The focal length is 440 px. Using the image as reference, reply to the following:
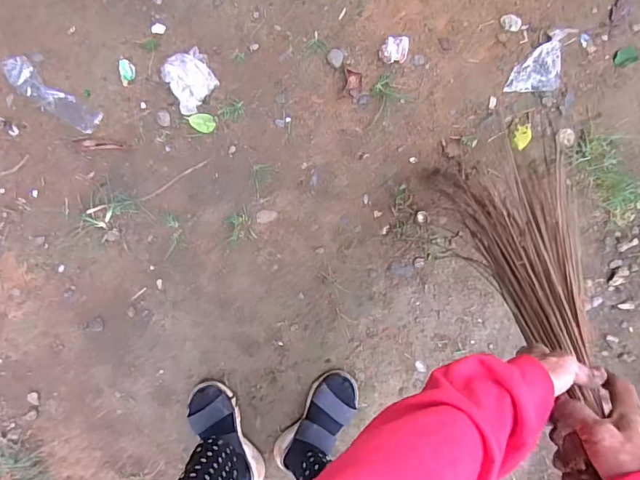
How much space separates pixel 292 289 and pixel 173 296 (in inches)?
9.99

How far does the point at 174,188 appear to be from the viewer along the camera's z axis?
93.2 cm

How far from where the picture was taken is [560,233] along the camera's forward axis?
0.929 m

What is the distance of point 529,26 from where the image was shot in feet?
2.969

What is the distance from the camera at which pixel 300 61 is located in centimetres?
92.3

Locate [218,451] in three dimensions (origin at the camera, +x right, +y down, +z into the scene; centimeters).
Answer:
(-17.4, 36.2, 75.7)

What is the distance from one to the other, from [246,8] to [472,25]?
0.470 m

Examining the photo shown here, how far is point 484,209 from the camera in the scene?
0.925 metres

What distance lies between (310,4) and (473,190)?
519mm

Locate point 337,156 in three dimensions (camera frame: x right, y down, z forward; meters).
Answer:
(0.036, -0.174, 0.924)

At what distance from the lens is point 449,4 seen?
90.7 cm

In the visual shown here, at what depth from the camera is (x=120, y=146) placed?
931mm

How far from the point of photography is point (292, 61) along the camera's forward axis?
0.925 metres

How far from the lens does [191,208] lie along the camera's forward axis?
0.930m

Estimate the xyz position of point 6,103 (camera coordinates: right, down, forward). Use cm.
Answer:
(-66.1, -28.8, 93.2)

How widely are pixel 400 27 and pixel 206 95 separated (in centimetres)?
42.5

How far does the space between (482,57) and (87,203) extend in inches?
34.62

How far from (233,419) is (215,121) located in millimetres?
621
